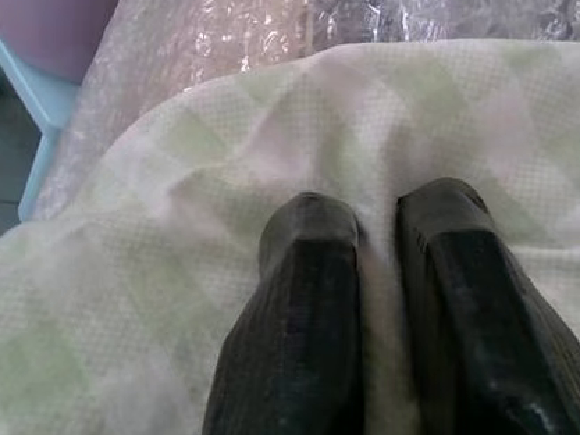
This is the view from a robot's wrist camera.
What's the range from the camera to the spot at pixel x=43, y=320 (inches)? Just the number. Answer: 3.5
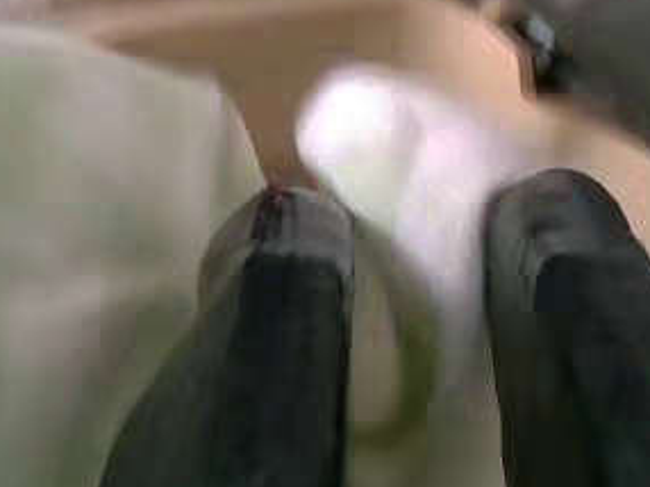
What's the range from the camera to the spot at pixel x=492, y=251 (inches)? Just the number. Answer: 3.4
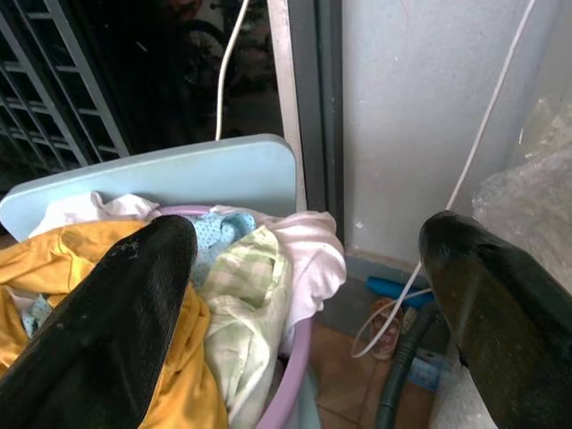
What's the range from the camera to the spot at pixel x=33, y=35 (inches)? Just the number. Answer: 31.0
